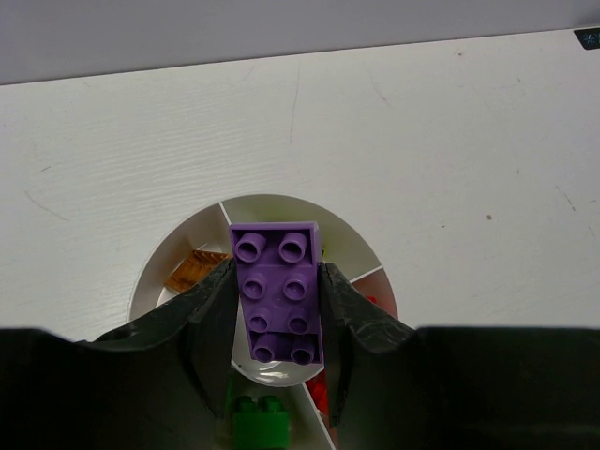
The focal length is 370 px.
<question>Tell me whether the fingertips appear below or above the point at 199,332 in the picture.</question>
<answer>The fingertips appear above the point at 199,332 in the picture.</answer>
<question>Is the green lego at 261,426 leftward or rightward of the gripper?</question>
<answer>The side of the gripper that the green lego at 261,426 is on is the left.</answer>
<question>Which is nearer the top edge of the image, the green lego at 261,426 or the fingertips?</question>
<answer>The fingertips are nearer the top of the image than the green lego at 261,426.</answer>
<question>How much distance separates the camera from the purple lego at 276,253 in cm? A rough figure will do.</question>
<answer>The distance from the camera to the purple lego at 276,253 comes out to 14 cm.</answer>
